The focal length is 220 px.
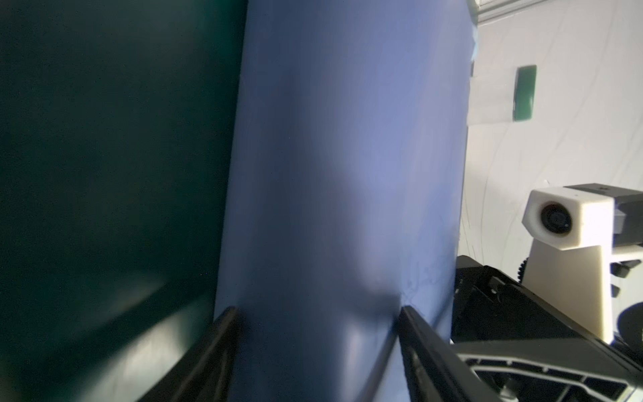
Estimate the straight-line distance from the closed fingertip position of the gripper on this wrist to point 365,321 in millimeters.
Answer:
28

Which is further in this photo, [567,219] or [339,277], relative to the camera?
[567,219]

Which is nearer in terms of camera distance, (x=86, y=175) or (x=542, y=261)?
(x=86, y=175)

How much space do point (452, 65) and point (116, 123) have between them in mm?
131

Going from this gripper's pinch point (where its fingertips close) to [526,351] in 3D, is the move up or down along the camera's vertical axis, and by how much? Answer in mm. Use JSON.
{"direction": "down", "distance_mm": 27}

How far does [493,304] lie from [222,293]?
204 millimetres

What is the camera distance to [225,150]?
11.0 cm

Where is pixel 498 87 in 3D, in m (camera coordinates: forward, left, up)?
(0.376, -0.303, 0.166)

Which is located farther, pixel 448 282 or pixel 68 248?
pixel 448 282

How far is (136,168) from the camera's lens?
8.5cm

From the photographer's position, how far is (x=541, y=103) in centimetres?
50.8

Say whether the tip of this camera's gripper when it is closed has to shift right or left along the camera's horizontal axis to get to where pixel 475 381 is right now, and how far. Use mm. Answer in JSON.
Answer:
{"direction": "right", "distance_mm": 42}

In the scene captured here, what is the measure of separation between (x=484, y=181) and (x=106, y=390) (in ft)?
2.347

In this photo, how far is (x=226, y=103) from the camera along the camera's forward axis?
109 millimetres

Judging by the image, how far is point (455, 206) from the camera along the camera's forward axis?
11.6cm

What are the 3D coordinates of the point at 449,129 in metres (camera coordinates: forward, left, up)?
(0.097, -0.057, 0.026)

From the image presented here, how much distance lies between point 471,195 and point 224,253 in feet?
2.210

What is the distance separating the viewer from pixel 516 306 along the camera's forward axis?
6.44 inches

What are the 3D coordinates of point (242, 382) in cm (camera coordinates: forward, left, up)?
(8.0, 2.7, -6.3)

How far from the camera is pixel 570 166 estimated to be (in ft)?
1.584

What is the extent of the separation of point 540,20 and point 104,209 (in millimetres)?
805

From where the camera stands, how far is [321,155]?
2.77 inches

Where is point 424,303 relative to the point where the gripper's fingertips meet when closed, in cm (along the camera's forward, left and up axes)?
(1.3, -5.2, 0.2)

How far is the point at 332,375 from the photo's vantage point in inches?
2.79

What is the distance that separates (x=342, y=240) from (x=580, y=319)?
0.178 metres

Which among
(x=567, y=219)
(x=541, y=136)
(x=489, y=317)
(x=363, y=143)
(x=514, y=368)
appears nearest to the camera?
(x=363, y=143)

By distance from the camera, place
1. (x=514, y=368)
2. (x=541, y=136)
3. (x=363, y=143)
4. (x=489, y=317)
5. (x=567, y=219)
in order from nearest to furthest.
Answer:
(x=363, y=143) < (x=514, y=368) < (x=567, y=219) < (x=489, y=317) < (x=541, y=136)
